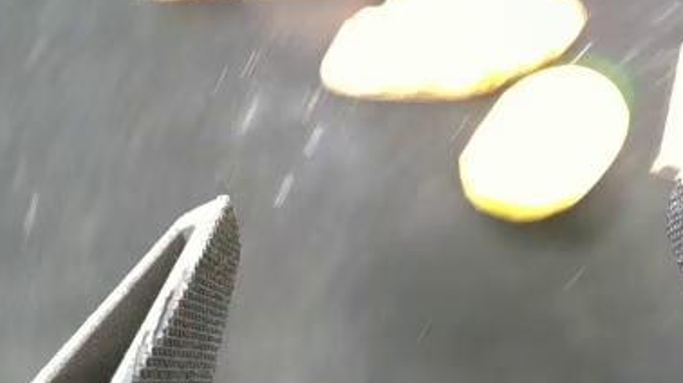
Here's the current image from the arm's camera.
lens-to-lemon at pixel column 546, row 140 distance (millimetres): 277
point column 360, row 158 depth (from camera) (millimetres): 340
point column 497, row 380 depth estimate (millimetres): 267
